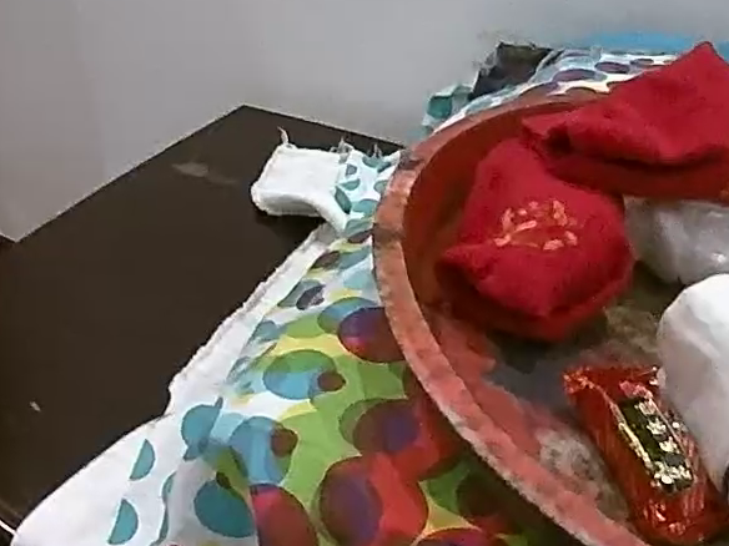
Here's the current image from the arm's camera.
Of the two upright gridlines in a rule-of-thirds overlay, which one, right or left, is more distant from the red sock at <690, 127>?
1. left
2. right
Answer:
1.
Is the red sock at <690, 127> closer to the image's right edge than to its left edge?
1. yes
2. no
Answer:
1.
